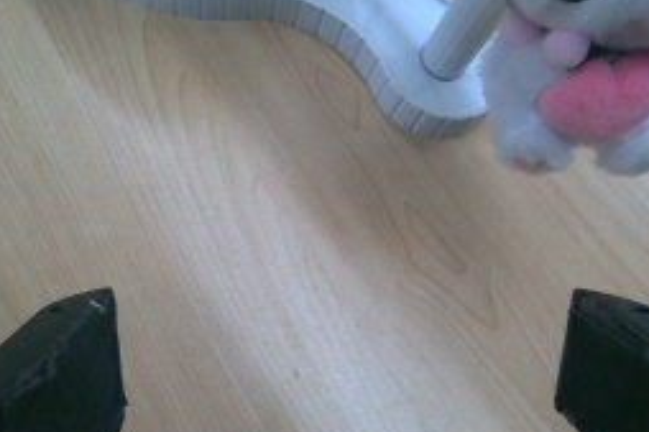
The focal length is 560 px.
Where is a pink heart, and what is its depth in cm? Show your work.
Pixel: (609, 95)
Endpoints: (589, 62), (630, 127)
Apparent span = √((630 − 589)² + (127 − 62)²) = 77 px
Real span ≈ 2.0 cm
Depth = focal length × real span ÷ apparent span = 560 × 2.0 ÷ 77 = 14.5 cm
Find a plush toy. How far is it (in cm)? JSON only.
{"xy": [594, 49], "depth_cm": 13.7}
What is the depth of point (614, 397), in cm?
8.3
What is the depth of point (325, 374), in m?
0.21
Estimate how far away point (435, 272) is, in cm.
22.4
